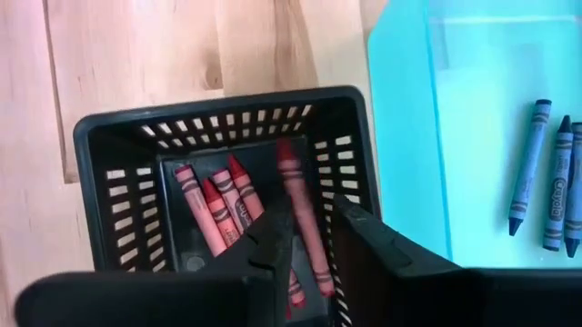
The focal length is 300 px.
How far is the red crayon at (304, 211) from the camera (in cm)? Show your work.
True span ≈ 9.0 cm
Endpoints: (280, 139), (332, 294)
Span in pixels = √((332 − 280)² + (294 − 139)²) = 163 px
Distance = focal length × true span / span in pixels = 300 × 9.0 / 163 = 16.6 cm
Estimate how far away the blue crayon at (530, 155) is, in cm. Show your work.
True span ≈ 9.2 cm
Endpoints: (511, 235), (544, 100)
Span in pixels = √((544 − 511)² + (235 − 100)²) = 139 px
Distance = focal length × true span / span in pixels = 300 × 9.2 / 139 = 19.9 cm
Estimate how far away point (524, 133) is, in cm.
19.8
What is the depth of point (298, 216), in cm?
16.1
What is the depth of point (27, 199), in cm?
15.0
